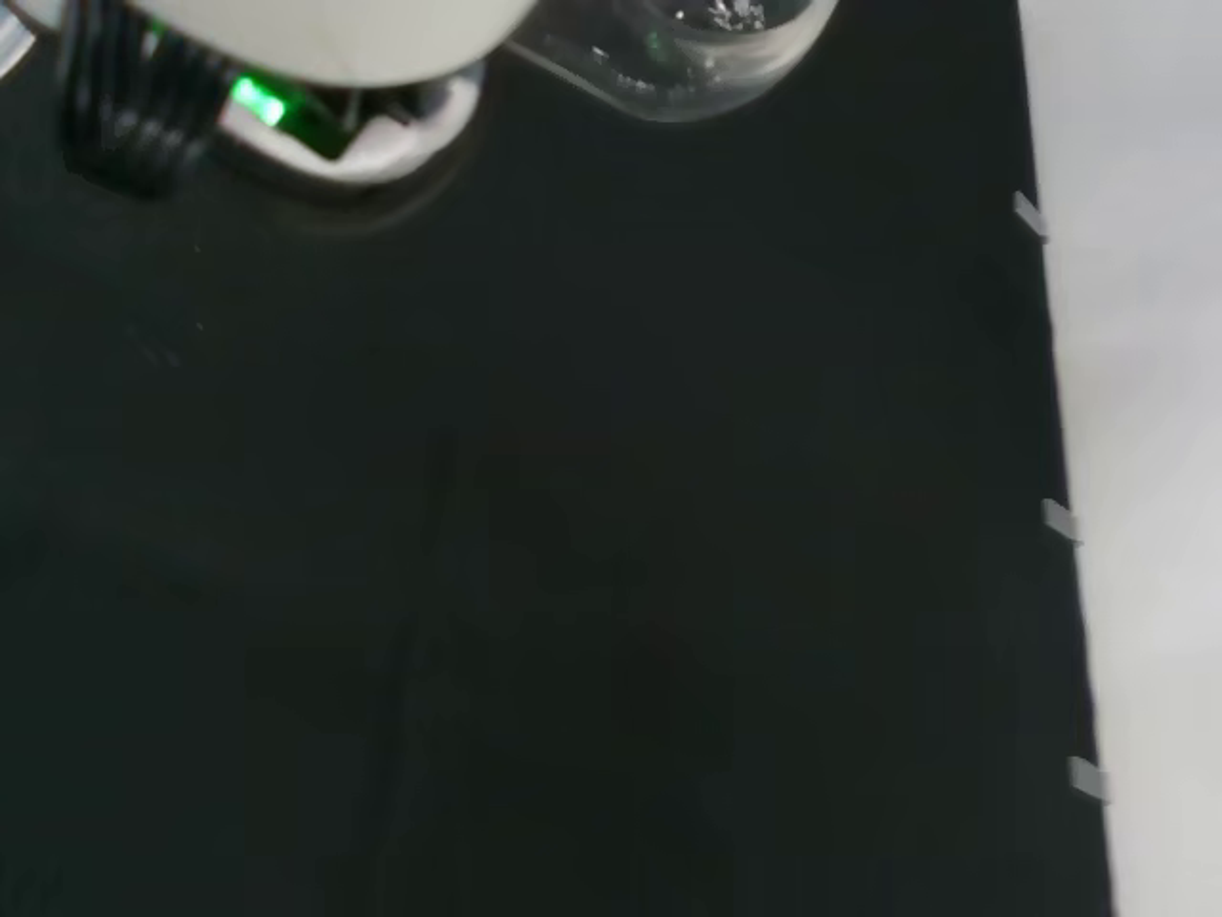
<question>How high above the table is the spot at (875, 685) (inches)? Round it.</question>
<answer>0 in</answer>
